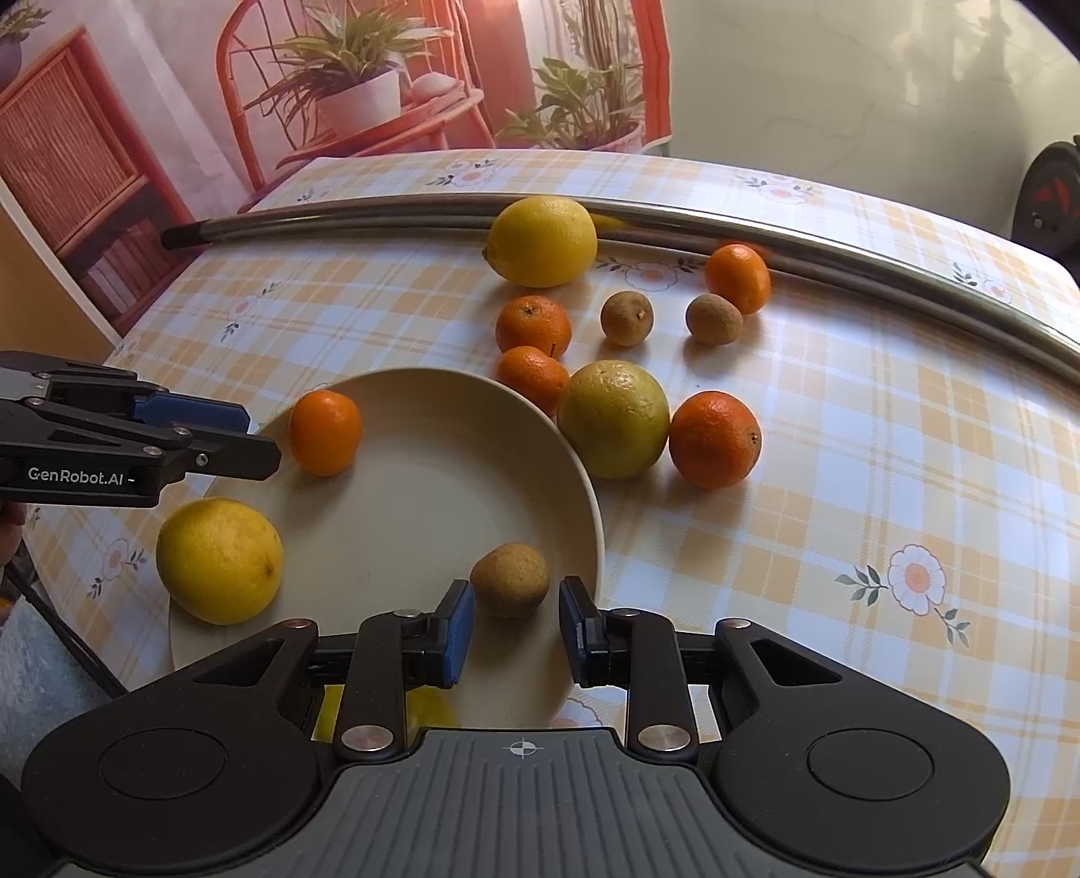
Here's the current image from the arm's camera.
* **distance camera to the yellow-green orange (millimeters):** 185
* **camera range to the cream plate (millimeters):** 229
* **the small brown longan span across (millimeters):** 24
* **closer to camera (the big lemon vs the small brown longan):** small brown longan
* **Distance (the cream plate @ [433, 473], the big lemon @ [542, 240]) (millimeters):** 138
* **more remote of the desk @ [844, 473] and the metal pole:** metal pole
